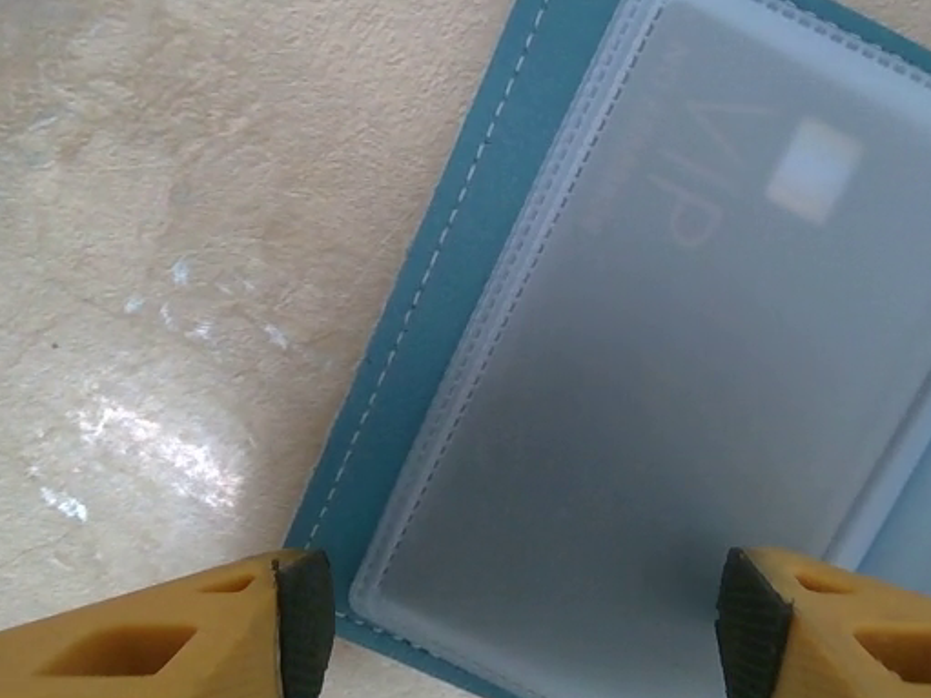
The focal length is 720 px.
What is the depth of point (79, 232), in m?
0.097
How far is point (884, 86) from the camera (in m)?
0.094
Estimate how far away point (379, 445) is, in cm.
10.0
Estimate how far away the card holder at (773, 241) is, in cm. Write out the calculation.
Real size: about 6.7 cm
Opposite edges: (494, 270), (908, 477)
Size in the image = sqrt((908 - 494)^2 + (477 - 270)^2) = 463 px
Distance = focal length * real size / size in the image = 720 * 6.7 / 463 = 10.4 cm
